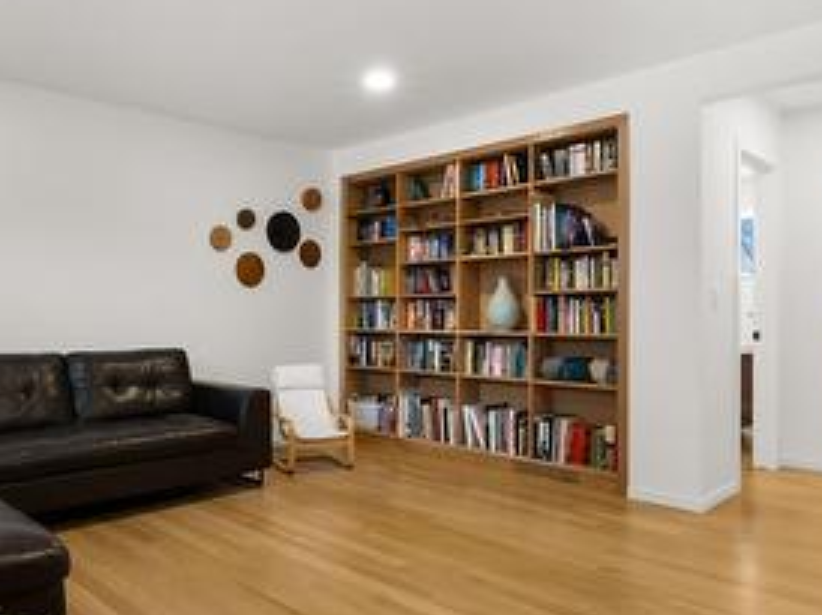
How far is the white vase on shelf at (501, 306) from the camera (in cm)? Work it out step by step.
Edges: (500, 275), (504, 331)
Real size ≈ 37.8 cm
Size in pixels = √((504 − 500)² + (331 − 275)²) = 56 px
Focal length ≈ 670 px
Distance = focal length × real size ÷ size in pixels = 670 × 37.8 ÷ 56 = 452.2 cm
